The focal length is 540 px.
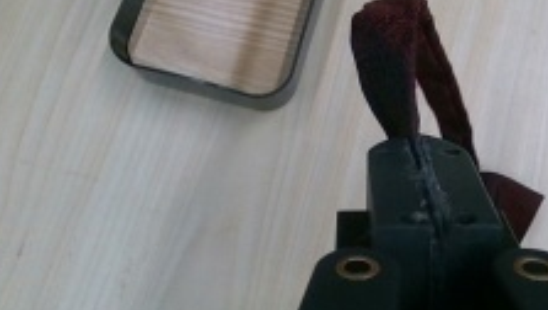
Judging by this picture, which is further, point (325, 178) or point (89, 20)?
point (89, 20)

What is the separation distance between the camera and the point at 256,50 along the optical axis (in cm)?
30.8

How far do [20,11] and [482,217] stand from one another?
32.3 centimetres

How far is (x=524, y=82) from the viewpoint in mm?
292

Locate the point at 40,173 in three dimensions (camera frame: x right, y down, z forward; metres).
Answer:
(-0.124, 0.010, 0.315)

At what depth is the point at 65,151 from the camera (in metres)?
0.316

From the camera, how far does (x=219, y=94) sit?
0.296 metres

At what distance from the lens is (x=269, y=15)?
0.311 metres

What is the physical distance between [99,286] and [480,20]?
0.259 metres

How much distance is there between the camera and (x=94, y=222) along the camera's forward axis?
306mm

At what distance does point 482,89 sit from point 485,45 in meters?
0.028

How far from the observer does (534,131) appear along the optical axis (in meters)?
0.286

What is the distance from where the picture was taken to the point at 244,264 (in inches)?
11.52

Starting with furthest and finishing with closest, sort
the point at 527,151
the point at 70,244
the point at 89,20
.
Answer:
the point at 89,20, the point at 70,244, the point at 527,151

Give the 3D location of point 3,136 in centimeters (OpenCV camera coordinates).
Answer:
(-14.6, -1.0, 32.1)

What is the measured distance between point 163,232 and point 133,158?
0.044m

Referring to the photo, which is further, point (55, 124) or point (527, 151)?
point (55, 124)

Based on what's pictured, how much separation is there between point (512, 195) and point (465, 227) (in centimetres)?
21.9

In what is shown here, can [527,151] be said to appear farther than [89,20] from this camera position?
No

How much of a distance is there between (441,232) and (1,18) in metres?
0.324

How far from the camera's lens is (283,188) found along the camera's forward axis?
0.977 ft

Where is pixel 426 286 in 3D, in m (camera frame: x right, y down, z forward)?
(0.024, 0.021, 0.081)

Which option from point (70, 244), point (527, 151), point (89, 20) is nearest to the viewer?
point (527, 151)
